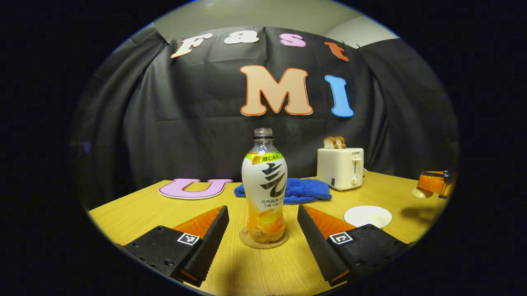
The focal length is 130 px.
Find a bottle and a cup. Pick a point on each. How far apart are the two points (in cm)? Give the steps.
Bottle: pixel (264, 186), depth ≈ 15.0 cm
Cup: pixel (367, 216), depth ≈ 14.4 cm
Gap across the image ≈ 18.8 cm
Depth gap = 15.0 − 14.4 = 0.6 cm
Total distance = √(gap across the image² + depth gap²) = √(18.8² + 0.6²) = 18.8 cm
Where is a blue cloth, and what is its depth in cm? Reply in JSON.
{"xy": [302, 190], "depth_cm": 40.1}
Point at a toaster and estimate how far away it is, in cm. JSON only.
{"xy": [340, 167], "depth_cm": 42.3}
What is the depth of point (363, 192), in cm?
35.6
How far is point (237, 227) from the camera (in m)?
0.243
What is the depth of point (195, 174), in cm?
65.5
